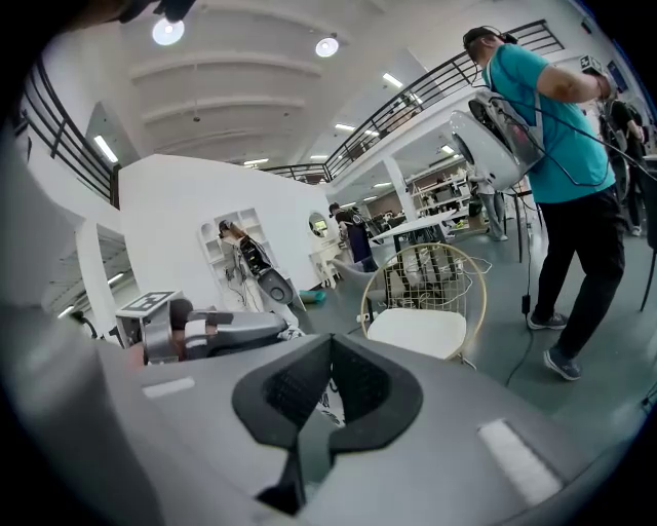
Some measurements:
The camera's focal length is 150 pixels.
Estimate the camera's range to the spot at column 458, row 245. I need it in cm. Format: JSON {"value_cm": 220.9}
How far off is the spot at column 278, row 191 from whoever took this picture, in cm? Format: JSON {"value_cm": 263.5}
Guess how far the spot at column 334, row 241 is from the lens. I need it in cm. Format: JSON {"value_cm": 294.5}
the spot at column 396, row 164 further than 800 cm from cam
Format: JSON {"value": false}
